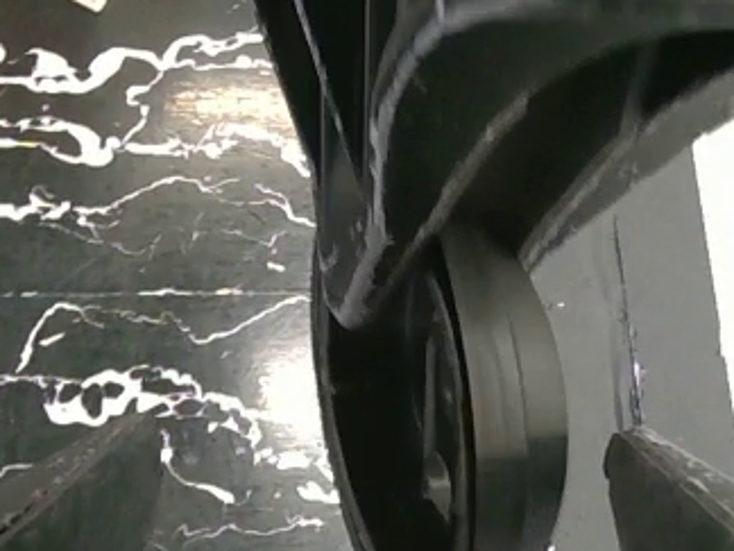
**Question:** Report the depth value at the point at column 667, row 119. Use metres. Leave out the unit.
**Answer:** 0.111

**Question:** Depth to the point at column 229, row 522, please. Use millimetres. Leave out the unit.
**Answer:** 423

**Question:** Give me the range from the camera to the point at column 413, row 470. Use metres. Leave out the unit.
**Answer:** 0.170

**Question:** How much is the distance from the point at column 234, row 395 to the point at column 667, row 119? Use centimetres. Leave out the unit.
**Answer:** 35.4

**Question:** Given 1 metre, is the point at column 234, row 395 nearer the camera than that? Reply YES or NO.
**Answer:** YES

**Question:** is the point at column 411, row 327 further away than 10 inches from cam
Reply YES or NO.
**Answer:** NO

